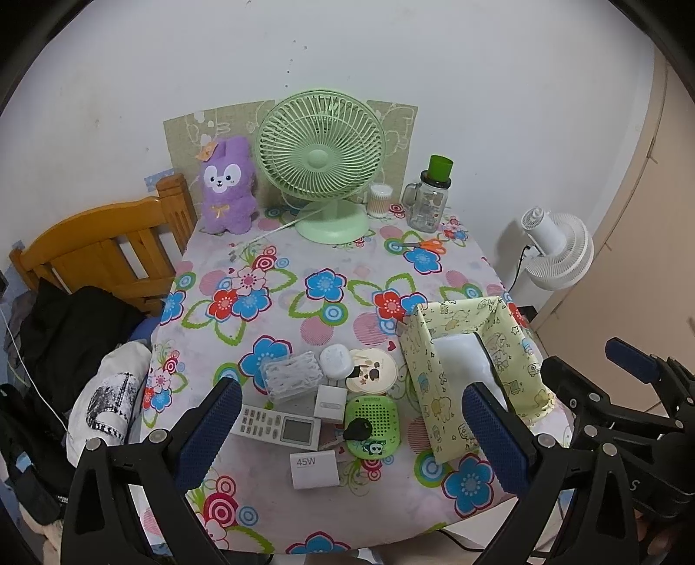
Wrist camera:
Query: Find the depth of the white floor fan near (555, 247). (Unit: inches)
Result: 25.8in
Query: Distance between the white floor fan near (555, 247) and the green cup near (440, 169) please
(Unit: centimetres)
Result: 50.0cm
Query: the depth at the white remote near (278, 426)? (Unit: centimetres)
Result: 30.8cm
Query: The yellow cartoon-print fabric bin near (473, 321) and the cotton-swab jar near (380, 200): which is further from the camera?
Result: the cotton-swab jar
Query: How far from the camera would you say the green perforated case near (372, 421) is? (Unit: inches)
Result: 13.1in
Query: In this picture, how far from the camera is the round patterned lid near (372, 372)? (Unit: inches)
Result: 14.9in
